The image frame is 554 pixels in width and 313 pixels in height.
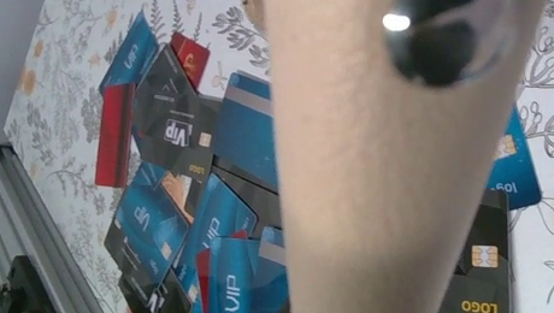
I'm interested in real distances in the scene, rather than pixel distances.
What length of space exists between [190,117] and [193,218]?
0.069m

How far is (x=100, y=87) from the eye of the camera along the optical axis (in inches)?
19.00

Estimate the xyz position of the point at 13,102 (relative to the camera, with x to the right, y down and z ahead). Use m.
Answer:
(-0.303, -0.064, 0.645)

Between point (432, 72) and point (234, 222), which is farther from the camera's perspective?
point (234, 222)

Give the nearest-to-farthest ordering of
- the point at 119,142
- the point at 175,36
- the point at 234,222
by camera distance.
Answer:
the point at 234,222, the point at 175,36, the point at 119,142

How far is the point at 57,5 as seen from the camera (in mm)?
582

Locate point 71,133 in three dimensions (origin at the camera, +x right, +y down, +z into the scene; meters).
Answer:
(-0.191, -0.023, 0.517)

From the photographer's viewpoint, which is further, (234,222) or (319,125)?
(234,222)

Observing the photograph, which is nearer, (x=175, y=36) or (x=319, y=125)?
(x=319, y=125)

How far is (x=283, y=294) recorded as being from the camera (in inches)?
11.14

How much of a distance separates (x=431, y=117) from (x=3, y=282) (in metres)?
0.623

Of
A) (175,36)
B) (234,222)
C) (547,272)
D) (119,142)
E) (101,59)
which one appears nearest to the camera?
(547,272)

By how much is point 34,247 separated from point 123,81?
20.6cm

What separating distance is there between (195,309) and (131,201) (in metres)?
0.114

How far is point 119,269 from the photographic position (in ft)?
1.371

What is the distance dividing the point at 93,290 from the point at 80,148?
5.08 inches

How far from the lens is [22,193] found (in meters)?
0.589

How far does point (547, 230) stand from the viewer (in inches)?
7.48

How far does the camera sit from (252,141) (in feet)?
1.052

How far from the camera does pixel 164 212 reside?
384 millimetres

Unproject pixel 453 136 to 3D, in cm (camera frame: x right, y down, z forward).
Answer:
(1.6, -0.2, 4.5)

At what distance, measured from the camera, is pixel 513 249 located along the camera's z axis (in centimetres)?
19.9
